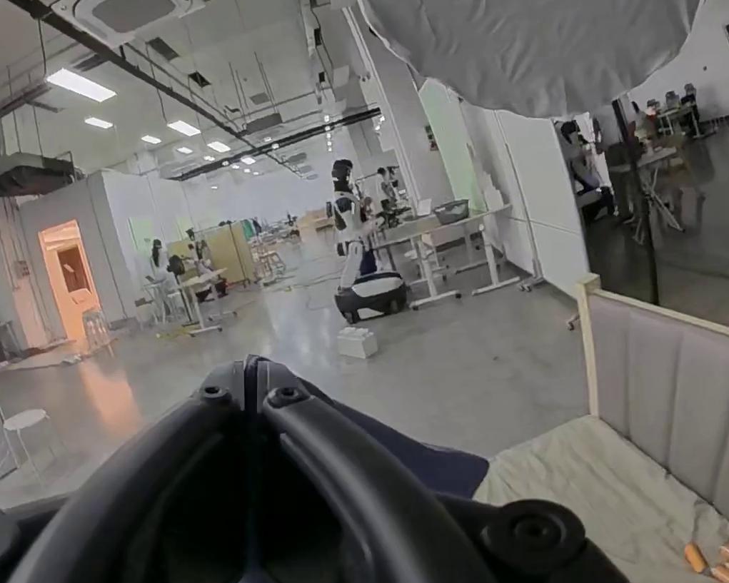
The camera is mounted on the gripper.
(1) Depth reading at the spot at pixel (136, 178)?
Solution: About 648 centimetres
(2) Straight-line distance, the spot at pixel (136, 178) to the spot at pixel (458, 356)?
Solution: About 660 centimetres
(3) If you stretched a string from the spot at pixel (483, 173) straight to the spot at pixel (113, 218), how long would it be?
Solution: About 585 centimetres
(4) Which is nearest the camera out of the spot at pixel (437, 98) and the spot at pixel (113, 218)?
Solution: The spot at pixel (437, 98)
(5) Need the closer of the spot at pixel (53, 270) and the spot at pixel (103, 94) to the camera.
Solution: The spot at pixel (103, 94)
(6) is the spot at pixel (458, 356) nearer to camera compared to the spot at pixel (483, 173)
True or false?
Solution: True
(7) What is the distance between the spot at pixel (53, 270) and the spot at pixel (103, 94), measured point to point?
Solution: About 398 centimetres
